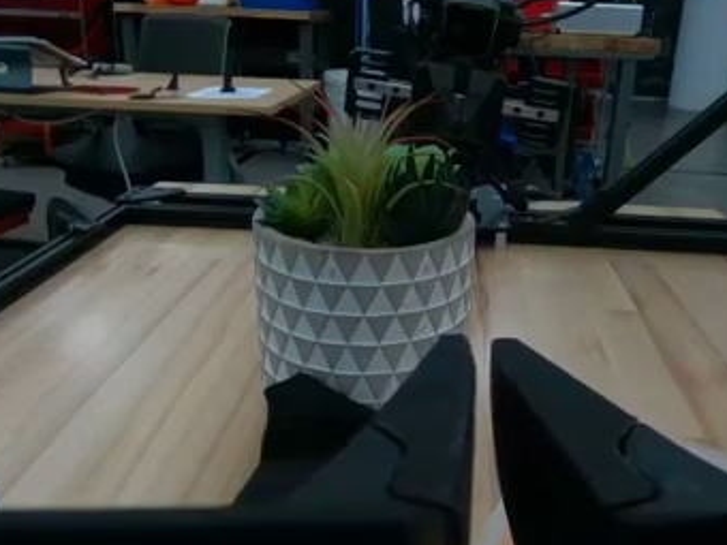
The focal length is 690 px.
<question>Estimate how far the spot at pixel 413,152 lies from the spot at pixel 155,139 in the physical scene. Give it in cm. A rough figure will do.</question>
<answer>263 cm</answer>
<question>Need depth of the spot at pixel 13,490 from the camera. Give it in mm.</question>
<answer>382 mm</answer>
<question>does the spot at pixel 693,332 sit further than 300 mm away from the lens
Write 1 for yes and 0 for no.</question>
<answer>1</answer>
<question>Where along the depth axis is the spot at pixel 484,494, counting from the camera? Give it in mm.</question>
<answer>374 mm</answer>
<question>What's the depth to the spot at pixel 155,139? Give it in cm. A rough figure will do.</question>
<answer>284 cm</answer>
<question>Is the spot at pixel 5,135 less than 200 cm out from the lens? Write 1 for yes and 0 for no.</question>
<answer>0</answer>
